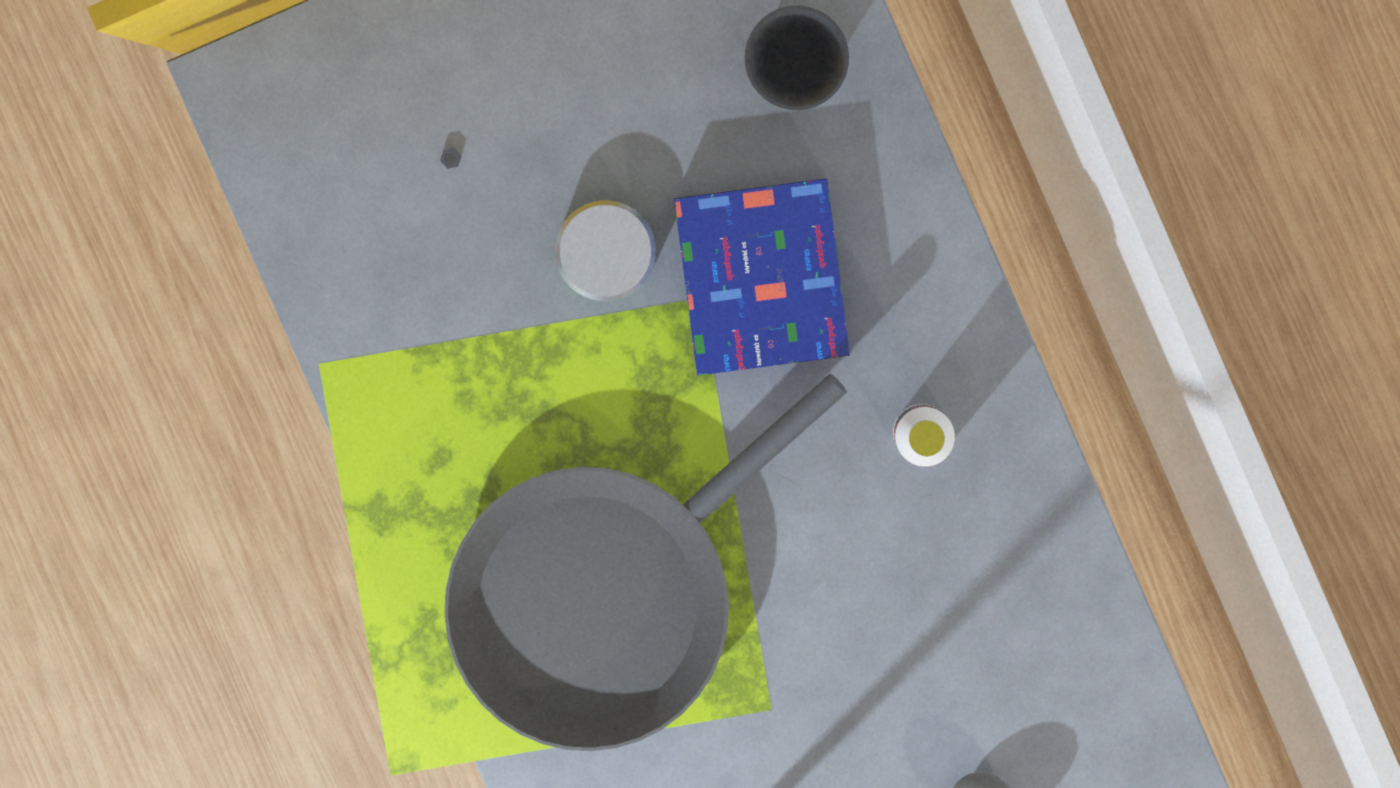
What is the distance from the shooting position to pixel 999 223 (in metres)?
5.751

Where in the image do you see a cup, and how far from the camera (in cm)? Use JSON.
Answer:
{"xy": [796, 57], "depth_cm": 489.9}

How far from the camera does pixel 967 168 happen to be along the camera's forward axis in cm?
574.9

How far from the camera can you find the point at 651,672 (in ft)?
16.130

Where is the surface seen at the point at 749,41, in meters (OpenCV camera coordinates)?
(0.041, -0.292, 4.797)

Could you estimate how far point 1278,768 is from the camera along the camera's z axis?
5.768 metres

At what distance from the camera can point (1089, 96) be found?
4.636 meters

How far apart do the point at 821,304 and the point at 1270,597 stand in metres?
0.478

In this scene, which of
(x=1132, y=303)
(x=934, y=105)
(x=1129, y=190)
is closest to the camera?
(x=1129, y=190)

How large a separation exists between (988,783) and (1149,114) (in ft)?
3.544

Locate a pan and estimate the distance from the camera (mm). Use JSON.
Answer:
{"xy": [600, 596], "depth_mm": 4914}

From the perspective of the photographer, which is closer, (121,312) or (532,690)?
(532,690)

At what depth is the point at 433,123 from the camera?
490.6 cm

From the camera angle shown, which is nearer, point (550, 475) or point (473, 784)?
point (550, 475)

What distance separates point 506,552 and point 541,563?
31 millimetres

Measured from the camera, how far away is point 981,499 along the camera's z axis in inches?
193.51

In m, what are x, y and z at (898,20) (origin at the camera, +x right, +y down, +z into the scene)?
(0.197, -0.371, 5.744)

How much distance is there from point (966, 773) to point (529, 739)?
373 millimetres

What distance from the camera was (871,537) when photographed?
491.7 centimetres
